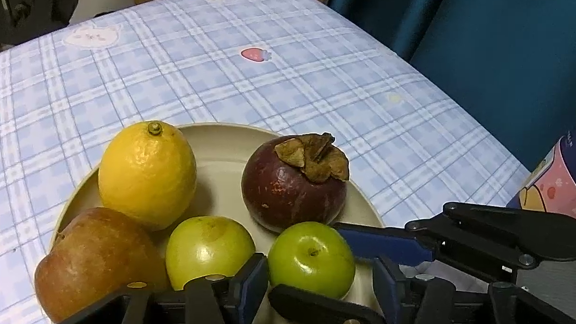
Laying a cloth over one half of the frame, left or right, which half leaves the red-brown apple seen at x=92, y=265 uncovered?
right
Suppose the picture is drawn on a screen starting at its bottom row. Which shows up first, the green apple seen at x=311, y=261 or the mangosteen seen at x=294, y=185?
the green apple
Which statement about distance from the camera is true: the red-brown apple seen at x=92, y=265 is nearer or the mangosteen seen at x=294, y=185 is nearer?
the red-brown apple is nearer
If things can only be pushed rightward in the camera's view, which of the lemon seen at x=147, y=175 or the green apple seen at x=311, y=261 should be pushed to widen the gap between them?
the green apple
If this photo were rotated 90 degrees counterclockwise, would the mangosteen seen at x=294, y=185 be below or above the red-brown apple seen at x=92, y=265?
above
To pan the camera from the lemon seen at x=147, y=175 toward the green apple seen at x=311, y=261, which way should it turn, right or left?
right
